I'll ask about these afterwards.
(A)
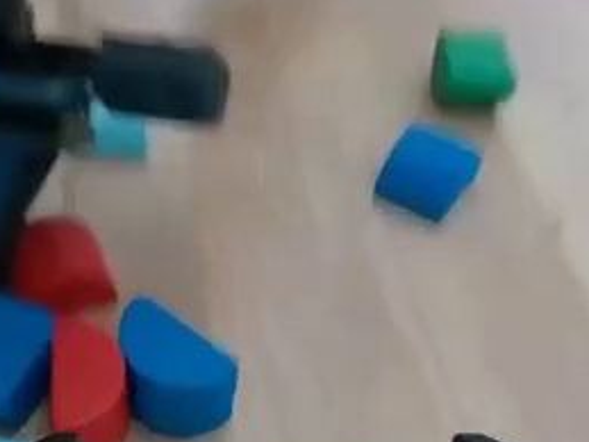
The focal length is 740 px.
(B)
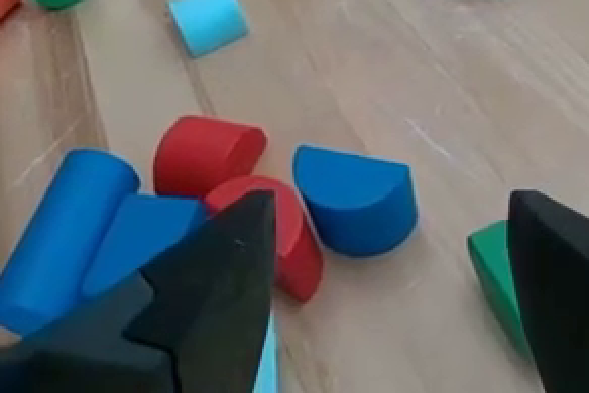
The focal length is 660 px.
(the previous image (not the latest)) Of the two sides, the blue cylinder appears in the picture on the right.
